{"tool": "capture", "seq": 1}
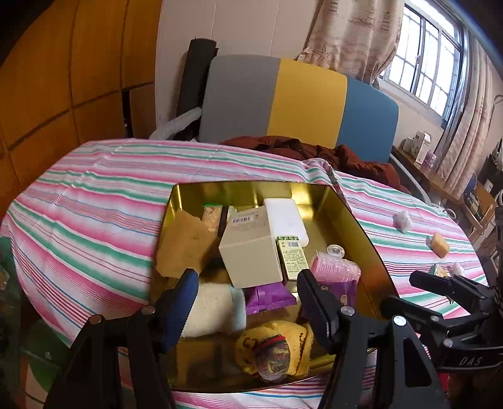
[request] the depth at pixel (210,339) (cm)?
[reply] ~17.7 cm.
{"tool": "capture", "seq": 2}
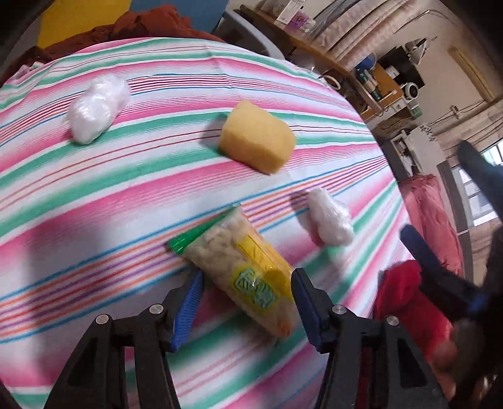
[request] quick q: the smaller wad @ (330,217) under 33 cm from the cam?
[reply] Yep.
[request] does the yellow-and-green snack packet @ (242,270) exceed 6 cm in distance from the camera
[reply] Yep.
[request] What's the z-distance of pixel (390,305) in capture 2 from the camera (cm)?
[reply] ~19.4 cm.
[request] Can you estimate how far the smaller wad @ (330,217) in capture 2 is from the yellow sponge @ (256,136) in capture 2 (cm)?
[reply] ~9.7 cm.
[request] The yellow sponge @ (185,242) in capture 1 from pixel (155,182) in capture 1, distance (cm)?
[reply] ~24.3 cm.
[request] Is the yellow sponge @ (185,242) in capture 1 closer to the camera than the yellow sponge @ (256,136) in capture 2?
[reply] Nope.
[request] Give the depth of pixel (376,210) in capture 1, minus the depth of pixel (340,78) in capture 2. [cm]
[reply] -38.5 cm.
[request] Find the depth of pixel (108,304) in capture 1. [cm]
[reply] ~17.9 cm.
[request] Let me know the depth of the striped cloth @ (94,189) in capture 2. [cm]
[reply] ~10.7 cm.
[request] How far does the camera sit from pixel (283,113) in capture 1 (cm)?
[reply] ~87.4 cm.
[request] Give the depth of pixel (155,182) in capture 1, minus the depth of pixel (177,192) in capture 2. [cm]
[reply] 23.0 cm.
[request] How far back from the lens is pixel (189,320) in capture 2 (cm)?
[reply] ~8.6 cm.
